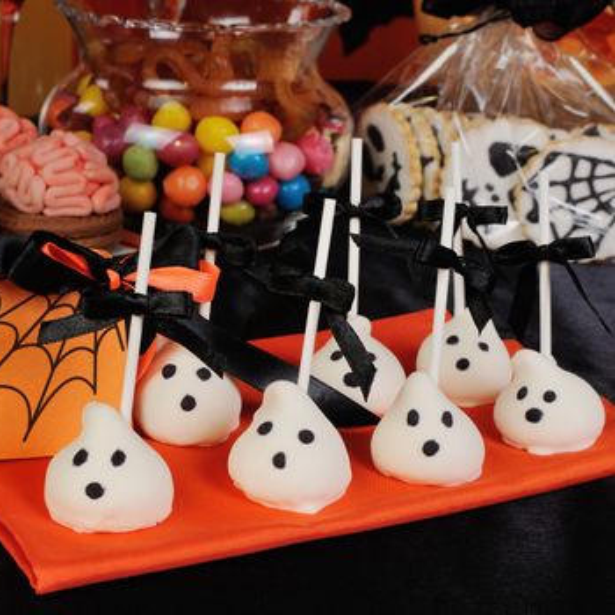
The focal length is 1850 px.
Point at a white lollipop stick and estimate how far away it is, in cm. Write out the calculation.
Position in the image: (137, 318)
Edges: (127, 422), (150, 211)
Apparent span = sqrt((150 - 127)^2 + (422 - 211)^2) = 212 px
Real span ≈ 7.3 cm
Depth = focal length * real span / apparent span = 1850 * 7.3 / 212 = 63.7 cm
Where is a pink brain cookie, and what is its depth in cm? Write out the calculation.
Position in the image: (58, 178)
Edges: (0, 169), (116, 185)
Apparent span = sqrt((116 - 0)^2 + (185 - 169)^2) = 117 px
Real span ≈ 5.4 cm
Depth = focal length * real span / apparent span = 1850 * 5.4 / 117 = 85.4 cm
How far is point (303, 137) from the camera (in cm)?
92.2
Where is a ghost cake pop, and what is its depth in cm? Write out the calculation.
Position in the image: (111, 452)
Edges: (97, 529), (150, 213)
Apparent span = sqrt((150 - 97)^2 + (529 - 213)^2) = 320 px
Real span ≈ 10.6 cm
Depth = focal length * real span / apparent span = 1850 * 10.6 / 320 = 61.3 cm
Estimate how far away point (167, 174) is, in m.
0.89
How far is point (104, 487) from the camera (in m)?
0.61
